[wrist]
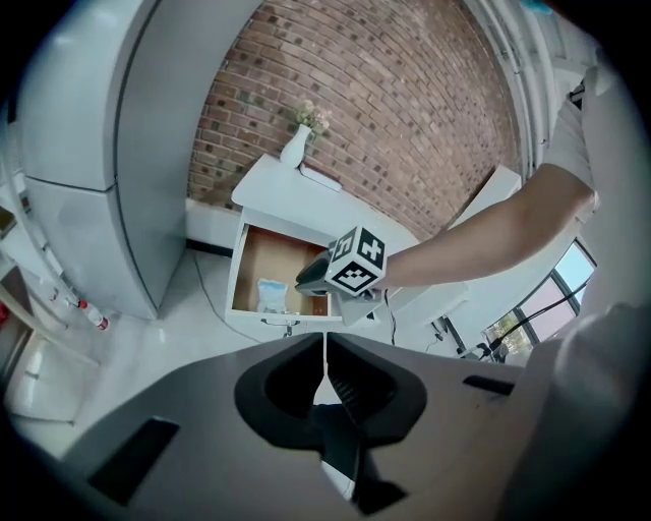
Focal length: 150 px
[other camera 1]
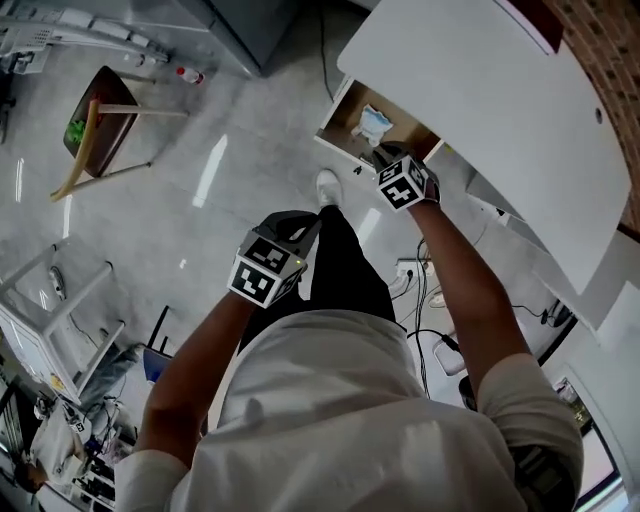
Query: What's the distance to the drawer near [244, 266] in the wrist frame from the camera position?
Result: approx. 48.7 centimetres
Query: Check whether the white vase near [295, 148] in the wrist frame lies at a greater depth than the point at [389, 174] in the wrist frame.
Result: no
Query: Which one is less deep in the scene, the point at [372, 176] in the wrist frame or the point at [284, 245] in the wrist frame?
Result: the point at [284, 245] in the wrist frame
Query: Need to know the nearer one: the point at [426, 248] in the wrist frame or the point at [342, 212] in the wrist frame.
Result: the point at [426, 248] in the wrist frame
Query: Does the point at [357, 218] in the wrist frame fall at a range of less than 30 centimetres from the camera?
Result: no
